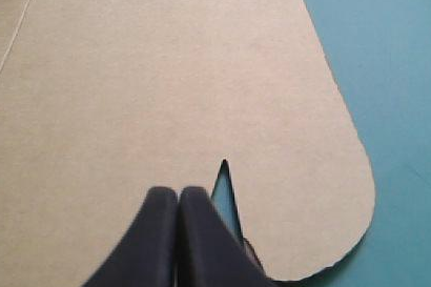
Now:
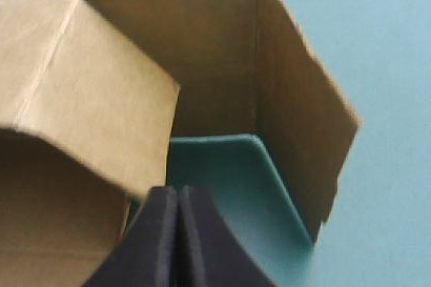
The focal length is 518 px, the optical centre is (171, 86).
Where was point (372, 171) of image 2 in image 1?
[270, 47]
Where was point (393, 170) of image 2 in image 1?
[287, 46]
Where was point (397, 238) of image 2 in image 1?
[296, 85]
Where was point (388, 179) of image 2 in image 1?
[283, 51]
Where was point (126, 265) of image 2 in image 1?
on the gripper
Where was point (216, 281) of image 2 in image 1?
on the gripper
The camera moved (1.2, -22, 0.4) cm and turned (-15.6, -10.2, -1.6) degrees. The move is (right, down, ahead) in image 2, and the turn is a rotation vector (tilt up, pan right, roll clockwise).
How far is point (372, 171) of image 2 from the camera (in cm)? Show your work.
In image 1: (270, 47)
Lens distortion: small
Corrected for the turn = (270, 47) rotated by (15.6, 10.2, 1.6) degrees = (383, -104)
Parallax in y = -104 - 171 = -275 px
Pixels from centre = -104 - 86 = -190 px
Depth = (focal length * move down - pixels from centre * move ahead) / parallax = (518 * (-22) - (-190) * 0.4) / (-275) = (-11396 - (-76)) / (-275) = -11320 / (-275) = 41.2 cm
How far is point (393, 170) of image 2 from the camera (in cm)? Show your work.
In image 1: (287, 46)
Lens distortion: small
Corrected for the turn = (287, 46) rotated by (15.6, 10.2, 1.6) degrees = (404, -105)
Parallax in y = -105 - 170 = -275 px
Pixels from centre = -105 - 86 = -191 px
Depth = (focal length * move down - pixels from centre * move ahead) / parallax = (518 * (-22) - (-191) * 0.4) / (-275) = (-11396 - (-76.4)) / (-275) = -11319.6 / (-275) = 41.2 cm
